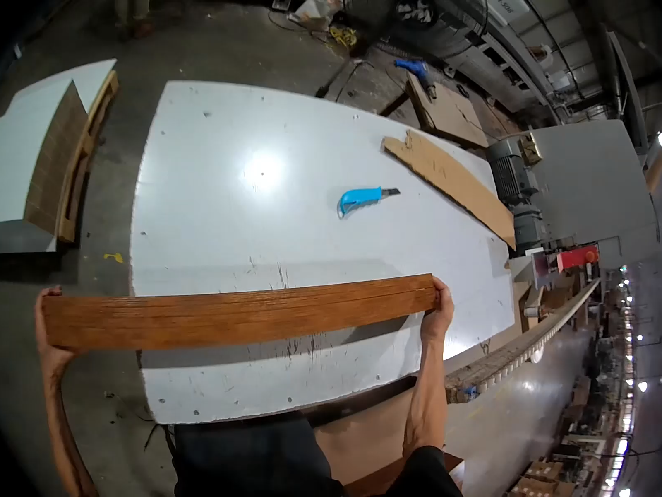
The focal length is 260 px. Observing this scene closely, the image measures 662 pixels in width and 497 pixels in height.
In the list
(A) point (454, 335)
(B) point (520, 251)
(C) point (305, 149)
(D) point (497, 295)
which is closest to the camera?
(C) point (305, 149)

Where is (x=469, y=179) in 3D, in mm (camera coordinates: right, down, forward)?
(489, -250, 796)

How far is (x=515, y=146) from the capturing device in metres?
0.996

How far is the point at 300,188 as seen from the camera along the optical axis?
0.513m

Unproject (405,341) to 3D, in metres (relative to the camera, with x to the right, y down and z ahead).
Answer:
(0.174, 0.221, 0.564)

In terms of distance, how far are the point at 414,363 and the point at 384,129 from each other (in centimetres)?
63.0

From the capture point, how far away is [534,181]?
950 millimetres

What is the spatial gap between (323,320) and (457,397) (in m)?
0.406

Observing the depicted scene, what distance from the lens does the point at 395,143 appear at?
2.122 feet

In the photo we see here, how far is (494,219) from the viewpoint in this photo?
2.772 ft

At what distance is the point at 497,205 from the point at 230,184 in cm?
96.3

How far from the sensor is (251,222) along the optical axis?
1.478ft

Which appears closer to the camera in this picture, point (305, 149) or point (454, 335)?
point (305, 149)

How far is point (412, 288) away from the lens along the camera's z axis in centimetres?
50.5

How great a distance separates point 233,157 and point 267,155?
7.1 cm

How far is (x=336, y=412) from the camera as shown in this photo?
3.844 ft

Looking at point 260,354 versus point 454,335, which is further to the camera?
point 454,335

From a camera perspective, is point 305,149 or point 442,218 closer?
point 305,149

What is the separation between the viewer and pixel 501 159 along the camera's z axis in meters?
1.000

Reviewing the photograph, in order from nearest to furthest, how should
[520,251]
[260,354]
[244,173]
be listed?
[260,354] < [244,173] < [520,251]

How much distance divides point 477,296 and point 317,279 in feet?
1.859

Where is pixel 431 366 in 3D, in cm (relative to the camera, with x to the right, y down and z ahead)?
(19.8, 23.7, 44.5)

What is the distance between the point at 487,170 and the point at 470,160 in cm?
13.3
